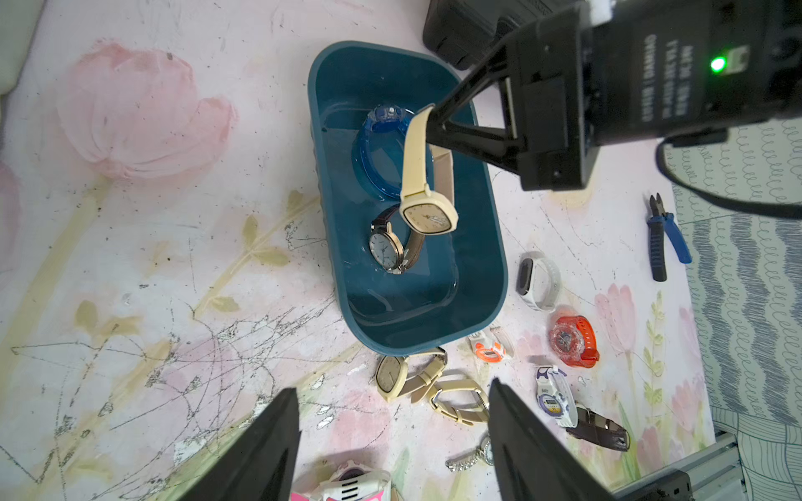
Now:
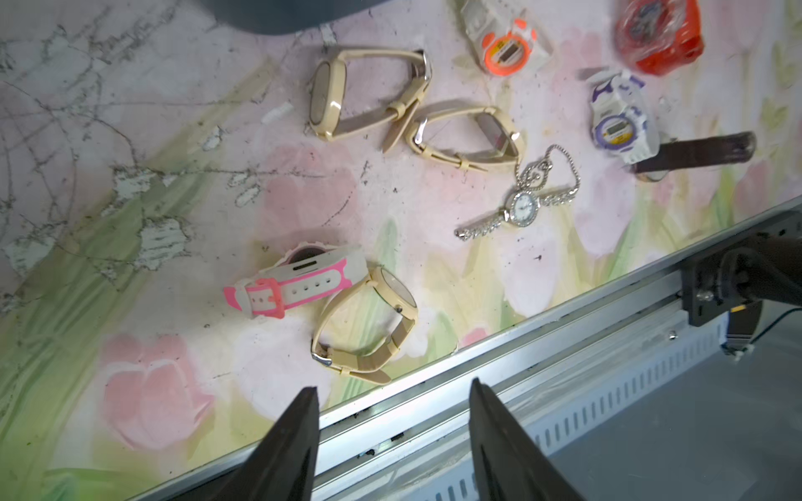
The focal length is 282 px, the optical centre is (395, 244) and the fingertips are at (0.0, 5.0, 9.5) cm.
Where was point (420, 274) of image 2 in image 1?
[418, 495]
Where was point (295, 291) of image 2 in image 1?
out of view
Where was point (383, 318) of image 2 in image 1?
out of view
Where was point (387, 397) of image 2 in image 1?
out of view
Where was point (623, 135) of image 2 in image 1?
[555, 408]
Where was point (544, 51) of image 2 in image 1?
[509, 357]
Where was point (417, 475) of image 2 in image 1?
out of view
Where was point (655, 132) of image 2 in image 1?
[574, 411]
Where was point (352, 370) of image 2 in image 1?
out of view
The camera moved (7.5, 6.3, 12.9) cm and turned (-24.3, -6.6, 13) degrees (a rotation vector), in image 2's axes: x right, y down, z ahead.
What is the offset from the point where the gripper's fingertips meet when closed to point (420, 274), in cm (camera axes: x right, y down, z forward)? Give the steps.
Same point in image 1: (418, 495)
Lens distortion: small
With the camera's turn undone = (418, 495) rotated by (24.3, 6.6, -13) degrees = (476, 324)
Parallax in x = 476 - 420 = 56 px
Pixels from centre = 476 - 395 = 81 px
Depth = (focal length * move right - pixels from centre * move ahead) / parallax = (282 * 7.5 - 81 * 12.9) / 56 = (2115 - 1044.9) / 56 = 1070.1 / 56 = 19.1 cm
Right of the camera = (x - centre x) * depth / focal length = (420 - 395) * 19.1 / 282 = 1.7 cm
Down from the camera = (y - centre y) * depth / focal length = (274 - 244) * 19.1 / 282 = 2.0 cm
Offset = (right, down, depth) - fingertips = (1.7, 2.0, 19.1) - (0.0, 5.0, 9.5) = (1.7, -3.0, 9.6) cm
Would the fingertips close on that exact spot? no
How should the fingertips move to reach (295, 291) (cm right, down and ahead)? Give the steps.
Same point in image 1: out of view, so can't triangulate
Depth ~ 13.8 cm
Right of the camera = (x - centre x) * depth / focal length = (295 - 395) * 13.8 / 282 = -4.9 cm
Down from the camera = (y - centre y) * depth / focal length = (291 - 244) * 13.8 / 282 = 2.3 cm
Offset = (right, down, depth) - fingertips = (-4.9, 2.3, 13.8) - (0.0, 5.0, 9.5) = (-4.9, -2.7, 4.3) cm
Would the fingertips close on that exact spot? no
